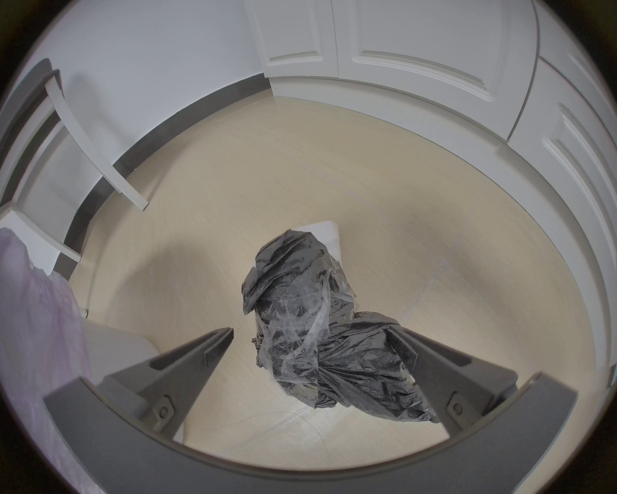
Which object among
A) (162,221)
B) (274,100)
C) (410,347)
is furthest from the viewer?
(274,100)

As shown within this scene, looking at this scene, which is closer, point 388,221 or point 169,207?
point 388,221

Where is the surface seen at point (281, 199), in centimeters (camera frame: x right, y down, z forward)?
(-3.8, -7.0, 23.5)

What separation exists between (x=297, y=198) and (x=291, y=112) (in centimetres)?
37.8

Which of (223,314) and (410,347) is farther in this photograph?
(223,314)

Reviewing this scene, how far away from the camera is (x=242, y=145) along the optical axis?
34.5cm

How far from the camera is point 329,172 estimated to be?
0.820ft

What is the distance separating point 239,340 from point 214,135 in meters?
0.570

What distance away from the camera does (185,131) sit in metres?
0.551

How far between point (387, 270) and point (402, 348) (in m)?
0.105

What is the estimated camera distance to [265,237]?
209 millimetres

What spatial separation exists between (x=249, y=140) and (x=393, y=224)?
14.83 inches

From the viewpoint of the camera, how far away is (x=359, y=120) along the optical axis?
0.335 m

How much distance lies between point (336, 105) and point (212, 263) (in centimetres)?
52.0

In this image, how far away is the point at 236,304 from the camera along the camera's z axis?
0.172m

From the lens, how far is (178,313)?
17.3cm

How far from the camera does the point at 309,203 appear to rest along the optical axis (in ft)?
0.735

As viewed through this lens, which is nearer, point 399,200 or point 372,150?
point 399,200

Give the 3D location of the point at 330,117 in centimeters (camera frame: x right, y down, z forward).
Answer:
(5.8, -33.0, 35.7)

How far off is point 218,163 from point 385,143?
35.5cm

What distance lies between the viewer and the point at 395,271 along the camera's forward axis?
0.165 meters

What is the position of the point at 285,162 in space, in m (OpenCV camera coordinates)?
(-0.040, -0.152, 0.279)

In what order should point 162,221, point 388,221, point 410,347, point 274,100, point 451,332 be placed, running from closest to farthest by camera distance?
point 410,347 < point 451,332 < point 388,221 < point 162,221 < point 274,100
